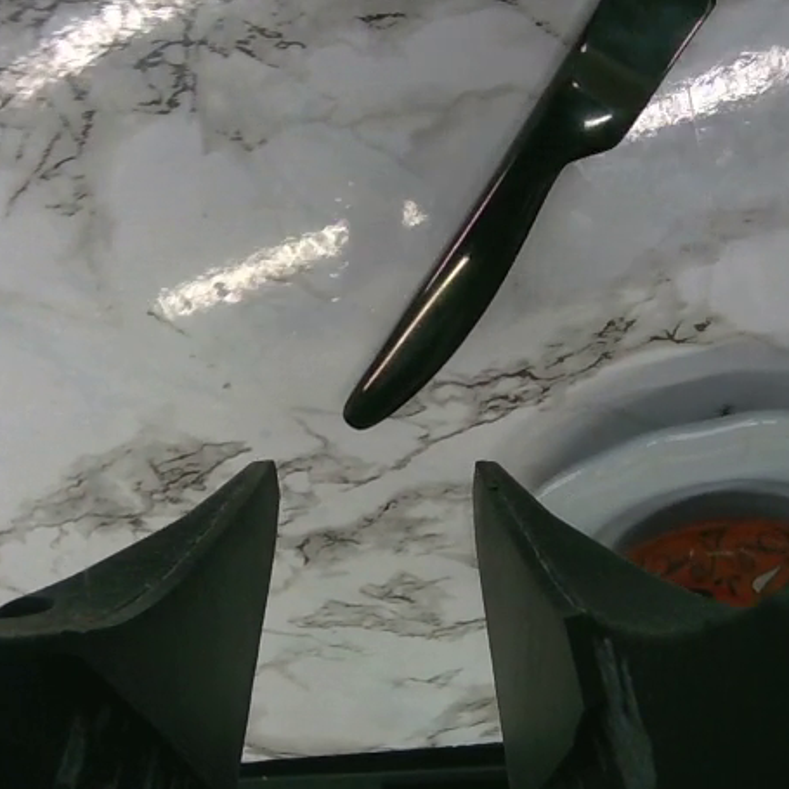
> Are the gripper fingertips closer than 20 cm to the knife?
Yes.
